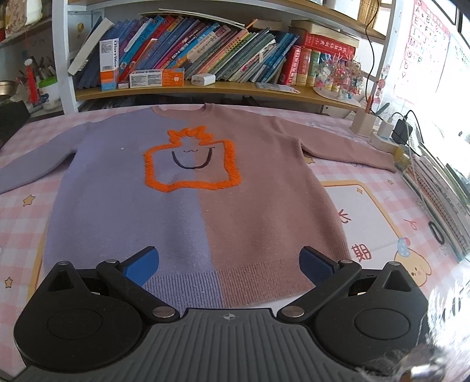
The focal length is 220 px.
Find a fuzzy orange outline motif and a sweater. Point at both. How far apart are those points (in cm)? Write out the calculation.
Fuzzy orange outline motif: at (198, 133), depth ≈ 38.9 cm
Sweater: at (214, 186), depth ≈ 28.6 cm
Difference across the image ≈ 10.9 cm
Depth difference = 38.9 − 28.6 = 10.3 cm
Straight-line distance = √(difference across the image² + depth difference²) = √(10.9² + 10.3²) = 15.0 cm
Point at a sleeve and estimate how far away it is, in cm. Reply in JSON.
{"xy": [323, 145], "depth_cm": 41.9}
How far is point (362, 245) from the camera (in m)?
0.247
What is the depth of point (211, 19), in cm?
42.5
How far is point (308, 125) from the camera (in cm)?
50.3
